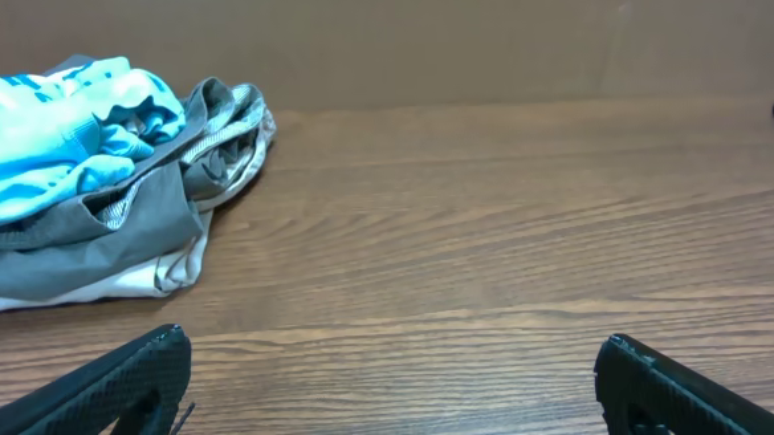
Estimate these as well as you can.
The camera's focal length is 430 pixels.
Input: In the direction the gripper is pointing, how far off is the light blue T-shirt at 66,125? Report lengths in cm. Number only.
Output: 21.0
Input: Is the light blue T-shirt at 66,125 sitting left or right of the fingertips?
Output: left
